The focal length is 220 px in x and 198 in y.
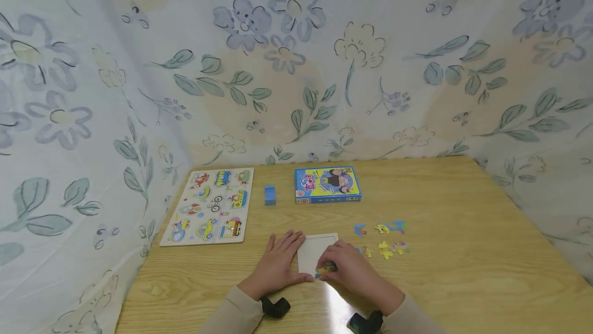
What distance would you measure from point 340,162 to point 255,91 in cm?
39.6

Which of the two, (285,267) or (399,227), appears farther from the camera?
(399,227)

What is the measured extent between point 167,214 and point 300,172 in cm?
42.1

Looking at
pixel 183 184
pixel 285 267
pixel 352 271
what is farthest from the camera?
pixel 183 184

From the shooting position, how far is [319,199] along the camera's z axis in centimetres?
64.2

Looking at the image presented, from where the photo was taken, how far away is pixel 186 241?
0.58 metres

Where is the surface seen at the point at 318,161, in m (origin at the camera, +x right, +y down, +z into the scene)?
(0.085, -0.021, 0.782)

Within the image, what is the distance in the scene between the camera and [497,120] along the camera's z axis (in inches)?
24.86

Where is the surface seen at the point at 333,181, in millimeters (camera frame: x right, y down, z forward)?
(118, 49, 672)

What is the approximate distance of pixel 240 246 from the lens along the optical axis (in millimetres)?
560

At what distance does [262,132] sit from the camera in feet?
2.18

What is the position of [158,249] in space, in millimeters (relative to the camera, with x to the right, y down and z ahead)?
(-359, 239, 570)

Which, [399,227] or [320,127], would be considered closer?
[399,227]

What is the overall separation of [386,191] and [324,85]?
39.0 centimetres

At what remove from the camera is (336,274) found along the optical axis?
0.46 meters

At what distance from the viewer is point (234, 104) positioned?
58.5 cm

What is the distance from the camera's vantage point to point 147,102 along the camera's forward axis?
54.9 centimetres

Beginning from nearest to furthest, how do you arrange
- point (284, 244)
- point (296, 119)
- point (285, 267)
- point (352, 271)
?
1. point (352, 271)
2. point (285, 267)
3. point (284, 244)
4. point (296, 119)

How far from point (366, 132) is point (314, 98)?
0.21 meters

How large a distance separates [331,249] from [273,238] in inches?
6.38

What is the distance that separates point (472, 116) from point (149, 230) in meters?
0.95

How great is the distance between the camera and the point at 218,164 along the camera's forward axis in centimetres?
77.9

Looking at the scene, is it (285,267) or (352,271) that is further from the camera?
(285,267)
